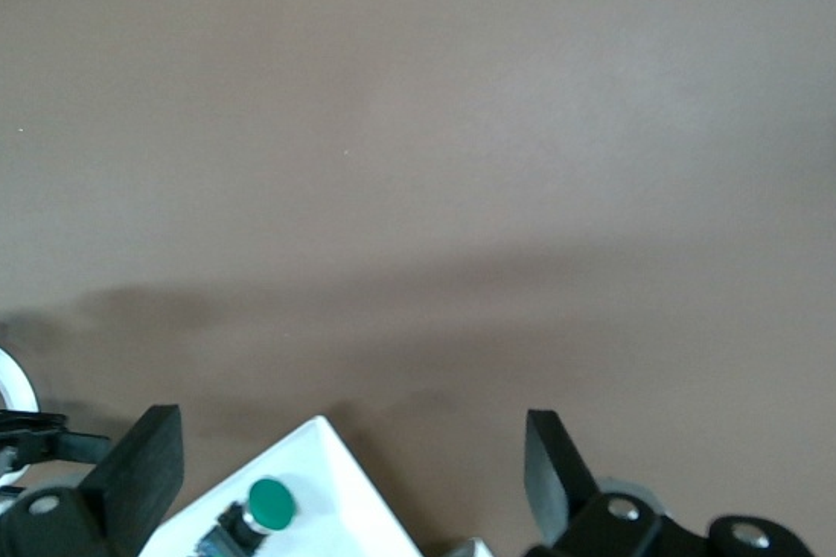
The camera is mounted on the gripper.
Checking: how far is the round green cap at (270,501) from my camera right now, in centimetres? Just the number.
41.7
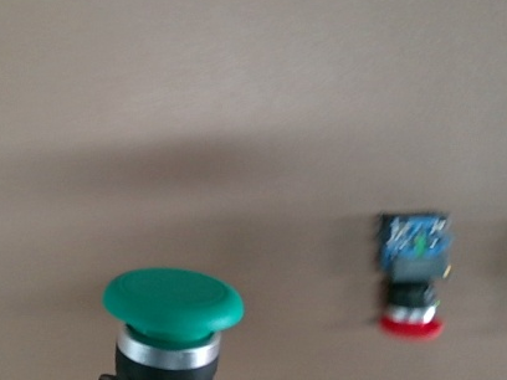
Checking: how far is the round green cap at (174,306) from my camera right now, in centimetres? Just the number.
13.5
